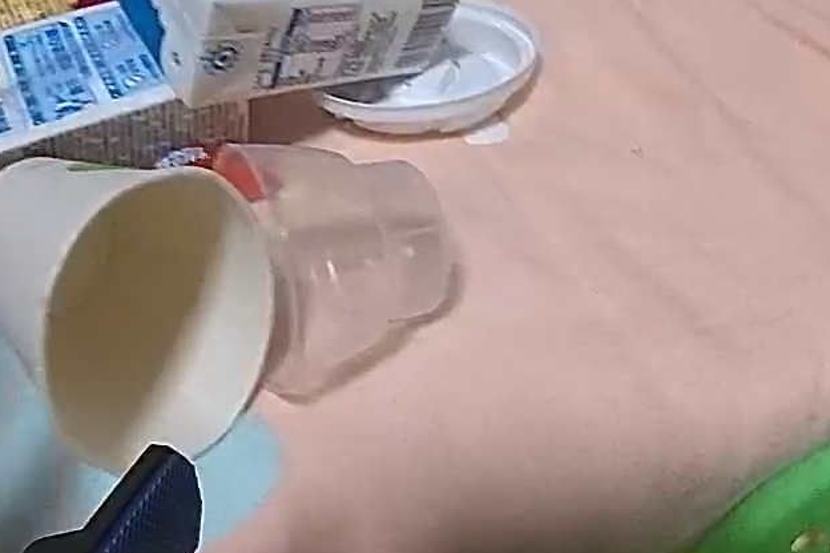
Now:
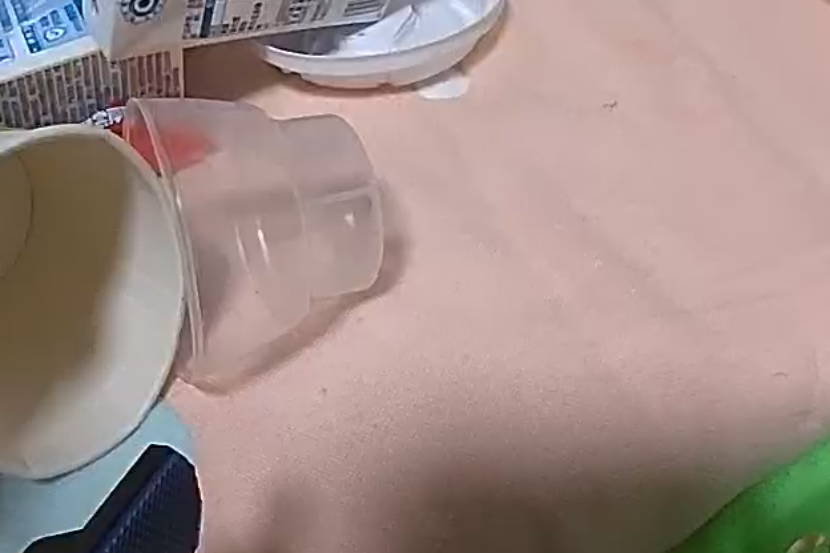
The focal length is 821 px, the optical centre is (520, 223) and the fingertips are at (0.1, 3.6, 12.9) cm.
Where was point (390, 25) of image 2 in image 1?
[433, 76]
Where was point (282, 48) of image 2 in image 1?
[339, 97]
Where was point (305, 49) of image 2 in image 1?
[358, 98]
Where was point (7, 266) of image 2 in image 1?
[91, 286]
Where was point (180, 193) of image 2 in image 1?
[283, 229]
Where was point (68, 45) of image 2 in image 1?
[147, 92]
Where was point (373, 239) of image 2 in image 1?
[438, 268]
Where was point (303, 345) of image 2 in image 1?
[376, 360]
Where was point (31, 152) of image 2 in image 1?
[143, 191]
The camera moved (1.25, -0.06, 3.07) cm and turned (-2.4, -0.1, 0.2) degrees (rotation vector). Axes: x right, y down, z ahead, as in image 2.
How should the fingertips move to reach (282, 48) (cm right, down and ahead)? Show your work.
Match in image 1: (339, 97)
Lens distortion: too large to triangulate
Depth by eye ≈ 26.1 cm
Right of the camera ≈ -7.9 cm
Down from the camera ≈ -5.8 cm
Offset = (right, down, depth) - fingertips = (-7.9, -5.8, 26.1) - (0.1, 3.6, 12.9) = (-8.0, -9.4, 13.2) cm
If I closed now, would that point be between the fingertips? no
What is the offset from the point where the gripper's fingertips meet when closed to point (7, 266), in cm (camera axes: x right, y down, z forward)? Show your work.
Match in image 1: (91, 286)
Lens distortion: too large to triangulate
Depth by eye ≈ 15.8 cm
Right of the camera ≈ -11.5 cm
Down from the camera ≈ 1.0 cm
Offset = (right, down, depth) - fingertips = (-11.5, 1.0, 15.8) - (0.1, 3.6, 12.9) = (-11.6, -2.6, 2.9) cm
If I closed now, would that point be between the fingertips? no
